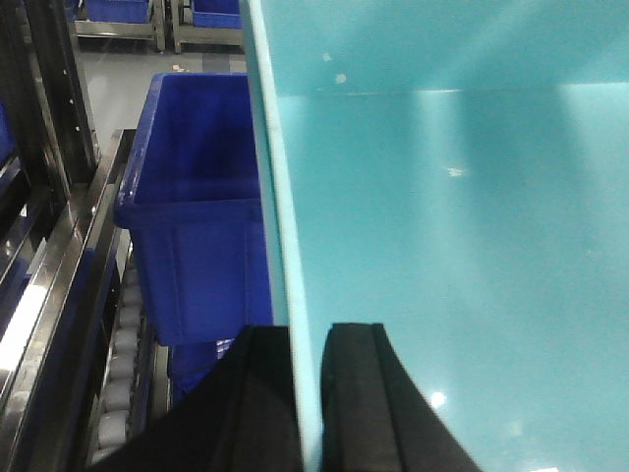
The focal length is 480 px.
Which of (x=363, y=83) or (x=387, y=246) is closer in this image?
(x=387, y=246)

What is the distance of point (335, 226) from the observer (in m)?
0.237

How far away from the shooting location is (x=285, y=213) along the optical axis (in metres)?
0.135

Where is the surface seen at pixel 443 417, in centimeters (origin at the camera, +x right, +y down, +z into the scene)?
(6.4, 9.4, 22.5)

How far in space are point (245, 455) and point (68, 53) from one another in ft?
2.781

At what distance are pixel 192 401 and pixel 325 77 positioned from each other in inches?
8.04

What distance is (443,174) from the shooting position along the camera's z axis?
0.247 m

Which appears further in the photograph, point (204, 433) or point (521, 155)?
point (521, 155)

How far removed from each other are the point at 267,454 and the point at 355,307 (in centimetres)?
15.1

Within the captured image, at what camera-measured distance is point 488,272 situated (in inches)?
8.98

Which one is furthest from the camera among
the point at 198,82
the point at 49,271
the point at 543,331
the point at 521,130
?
the point at 198,82

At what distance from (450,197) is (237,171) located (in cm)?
65.5

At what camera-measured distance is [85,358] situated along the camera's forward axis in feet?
1.663

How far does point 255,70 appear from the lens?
6.52 inches

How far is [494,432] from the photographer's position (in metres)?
0.211

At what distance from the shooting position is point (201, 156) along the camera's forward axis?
87.2cm

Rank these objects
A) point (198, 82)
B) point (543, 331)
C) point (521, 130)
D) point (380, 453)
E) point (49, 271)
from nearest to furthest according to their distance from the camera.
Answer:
point (380, 453) < point (543, 331) < point (521, 130) < point (49, 271) < point (198, 82)

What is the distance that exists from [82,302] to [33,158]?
346 mm

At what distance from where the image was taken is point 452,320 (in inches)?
8.67

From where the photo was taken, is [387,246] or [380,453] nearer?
[380,453]

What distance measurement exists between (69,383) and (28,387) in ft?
0.127

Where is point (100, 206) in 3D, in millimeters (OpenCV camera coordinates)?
(-311, -13, 748)

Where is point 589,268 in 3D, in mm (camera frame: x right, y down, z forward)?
(142, 27, 244)
